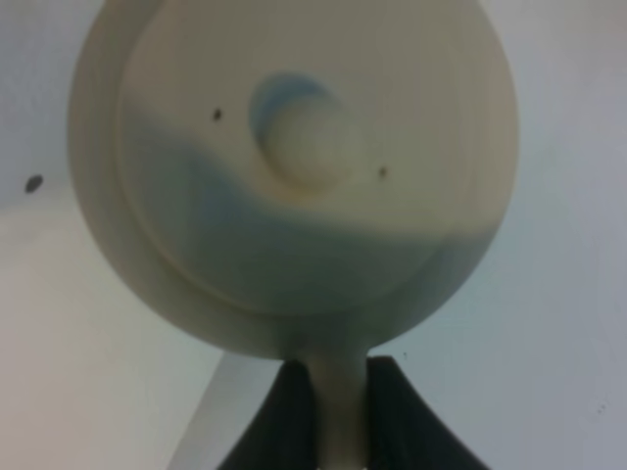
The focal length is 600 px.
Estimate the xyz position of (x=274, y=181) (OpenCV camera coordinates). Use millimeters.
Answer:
(-12, -16, 175)

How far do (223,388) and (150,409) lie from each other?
0.312 feet

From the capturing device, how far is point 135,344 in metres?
0.337

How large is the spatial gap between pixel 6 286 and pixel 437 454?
0.643ft

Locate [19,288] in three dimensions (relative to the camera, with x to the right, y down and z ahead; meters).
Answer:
(-0.114, 0.020, 0.232)

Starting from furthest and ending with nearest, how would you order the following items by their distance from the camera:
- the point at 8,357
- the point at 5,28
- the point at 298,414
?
the point at 8,357, the point at 5,28, the point at 298,414

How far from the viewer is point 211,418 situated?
51.4cm

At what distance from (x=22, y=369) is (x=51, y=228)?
7.9 centimetres

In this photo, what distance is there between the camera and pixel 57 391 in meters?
0.300

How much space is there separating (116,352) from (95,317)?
0.045 m

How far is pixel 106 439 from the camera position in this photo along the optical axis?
379 millimetres

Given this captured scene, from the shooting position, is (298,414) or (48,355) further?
(48,355)

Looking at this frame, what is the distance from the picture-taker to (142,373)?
1.202 feet

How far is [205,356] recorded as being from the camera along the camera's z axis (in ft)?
1.448

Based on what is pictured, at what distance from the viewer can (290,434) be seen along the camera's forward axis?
0.287 ft

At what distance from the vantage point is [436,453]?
0.081m

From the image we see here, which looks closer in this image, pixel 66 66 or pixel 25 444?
pixel 66 66
